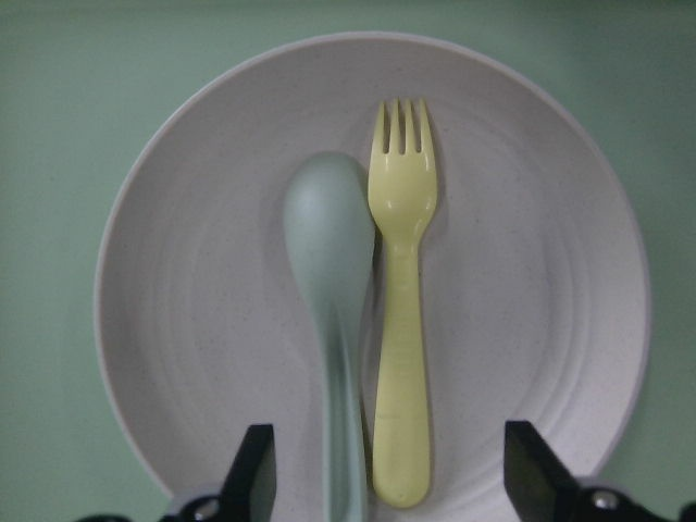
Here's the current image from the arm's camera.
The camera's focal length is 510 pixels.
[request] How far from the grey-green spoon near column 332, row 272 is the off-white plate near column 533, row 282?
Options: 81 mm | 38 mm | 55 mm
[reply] 81 mm
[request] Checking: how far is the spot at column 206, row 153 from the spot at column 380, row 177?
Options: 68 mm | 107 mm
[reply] 68 mm
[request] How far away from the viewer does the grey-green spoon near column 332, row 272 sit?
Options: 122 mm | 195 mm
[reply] 195 mm
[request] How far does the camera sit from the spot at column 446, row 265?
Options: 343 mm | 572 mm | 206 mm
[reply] 206 mm
